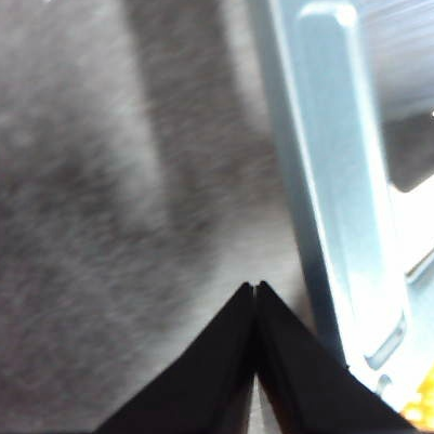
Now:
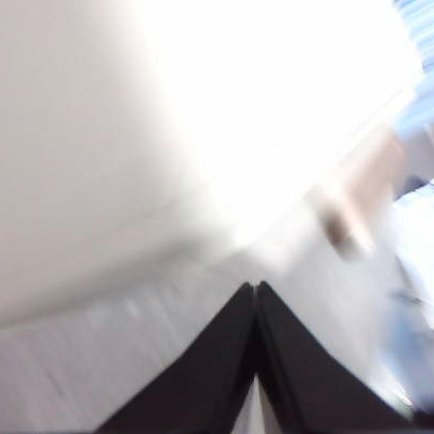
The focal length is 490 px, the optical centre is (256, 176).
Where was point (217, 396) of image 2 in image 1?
on the gripper
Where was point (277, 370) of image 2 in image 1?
on the gripper
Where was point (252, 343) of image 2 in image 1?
on the gripper
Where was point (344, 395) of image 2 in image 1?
on the gripper
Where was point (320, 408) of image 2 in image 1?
on the gripper
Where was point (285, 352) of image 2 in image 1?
on the gripper
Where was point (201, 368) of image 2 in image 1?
on the gripper
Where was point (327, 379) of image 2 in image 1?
on the gripper
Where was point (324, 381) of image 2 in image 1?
on the gripper
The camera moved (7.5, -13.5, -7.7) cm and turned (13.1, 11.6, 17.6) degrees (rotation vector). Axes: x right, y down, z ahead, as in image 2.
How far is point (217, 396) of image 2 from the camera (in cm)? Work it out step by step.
Same point in image 1: it moves with the camera, so can't triangulate
Depth by eye ≈ 7.7 cm
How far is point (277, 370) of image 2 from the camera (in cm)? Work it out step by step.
Same point in image 1: it moves with the camera, so can't triangulate
Depth by eye ≈ 8.1 cm
